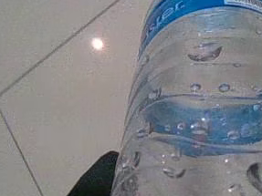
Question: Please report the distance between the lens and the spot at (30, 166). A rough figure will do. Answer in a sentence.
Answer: In this image, the depth of the spot at (30, 166) is roughly 76 centimeters.

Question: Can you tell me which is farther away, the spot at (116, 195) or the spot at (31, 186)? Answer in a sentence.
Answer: Out of the spot at (116, 195) and the spot at (31, 186), the one further from the camera is the spot at (31, 186).

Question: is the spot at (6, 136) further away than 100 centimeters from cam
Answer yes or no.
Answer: No.

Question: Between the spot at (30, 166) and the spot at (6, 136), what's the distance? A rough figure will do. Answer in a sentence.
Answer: As the crow flies, the spot at (30, 166) to the spot at (6, 136) is 9 centimeters.

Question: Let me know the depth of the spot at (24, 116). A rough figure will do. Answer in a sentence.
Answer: Relative to the camera, the spot at (24, 116) sits at a depth of 79 centimeters.

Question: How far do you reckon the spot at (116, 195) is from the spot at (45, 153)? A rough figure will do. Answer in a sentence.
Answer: Measured point to point, the spot at (116, 195) and the spot at (45, 153) are 70 centimeters apart.

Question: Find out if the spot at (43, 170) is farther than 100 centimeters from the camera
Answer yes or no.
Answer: No.

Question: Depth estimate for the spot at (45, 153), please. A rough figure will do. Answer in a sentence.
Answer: The photo places the spot at (45, 153) at a depth of 75 centimeters.

